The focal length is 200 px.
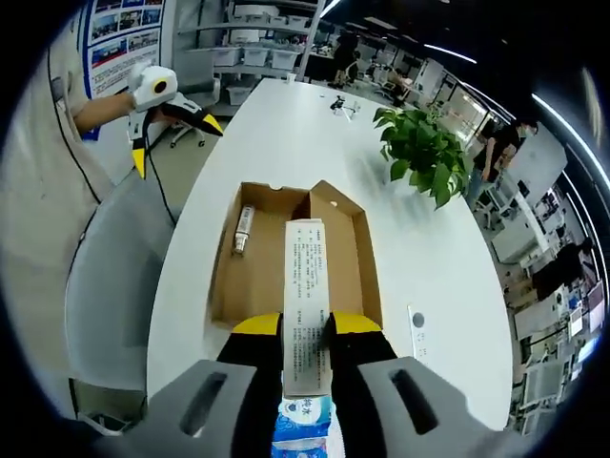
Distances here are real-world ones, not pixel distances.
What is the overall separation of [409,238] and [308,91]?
3.929 feet

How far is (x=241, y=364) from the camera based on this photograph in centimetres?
6.0

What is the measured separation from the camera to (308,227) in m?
0.14

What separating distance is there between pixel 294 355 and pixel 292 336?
1.2 cm

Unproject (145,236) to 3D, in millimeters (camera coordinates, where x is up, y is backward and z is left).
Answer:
(-24, -339, 353)

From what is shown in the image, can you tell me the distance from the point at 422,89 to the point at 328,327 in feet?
22.70

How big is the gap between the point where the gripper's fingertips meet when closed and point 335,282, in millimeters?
243

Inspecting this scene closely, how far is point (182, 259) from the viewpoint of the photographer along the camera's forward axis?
0.37 meters

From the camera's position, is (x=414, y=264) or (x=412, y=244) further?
(x=412, y=244)

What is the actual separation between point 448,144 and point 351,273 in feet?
1.52

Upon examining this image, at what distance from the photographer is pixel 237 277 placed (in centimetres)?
37.7

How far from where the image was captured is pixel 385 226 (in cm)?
55.2

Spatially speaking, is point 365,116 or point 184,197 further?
point 184,197

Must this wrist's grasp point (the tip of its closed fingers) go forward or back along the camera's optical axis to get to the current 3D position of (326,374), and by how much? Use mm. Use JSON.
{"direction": "back", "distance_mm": 38}

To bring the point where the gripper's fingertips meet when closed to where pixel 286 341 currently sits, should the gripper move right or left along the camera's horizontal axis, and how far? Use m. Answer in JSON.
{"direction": "left", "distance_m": 0.022}

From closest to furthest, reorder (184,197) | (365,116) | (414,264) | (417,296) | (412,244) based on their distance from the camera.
1. (417,296)
2. (414,264)
3. (412,244)
4. (365,116)
5. (184,197)

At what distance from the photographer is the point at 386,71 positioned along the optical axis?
4.35m

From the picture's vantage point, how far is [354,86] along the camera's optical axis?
438.0cm

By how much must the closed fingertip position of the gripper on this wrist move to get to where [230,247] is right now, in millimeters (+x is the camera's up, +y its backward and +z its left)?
(12, -244, 158)

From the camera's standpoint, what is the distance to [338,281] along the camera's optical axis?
373 millimetres

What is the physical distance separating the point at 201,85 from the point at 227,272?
2.14 meters

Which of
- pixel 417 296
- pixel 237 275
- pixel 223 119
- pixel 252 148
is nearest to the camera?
pixel 237 275

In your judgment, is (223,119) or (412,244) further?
(223,119)

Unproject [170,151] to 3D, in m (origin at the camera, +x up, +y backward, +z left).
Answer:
(0.756, -1.606, 1.380)

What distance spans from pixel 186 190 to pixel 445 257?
1.70m

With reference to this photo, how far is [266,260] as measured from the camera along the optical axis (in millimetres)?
414

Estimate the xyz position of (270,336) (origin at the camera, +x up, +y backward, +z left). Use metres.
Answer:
(-0.051, -0.082, 0.016)
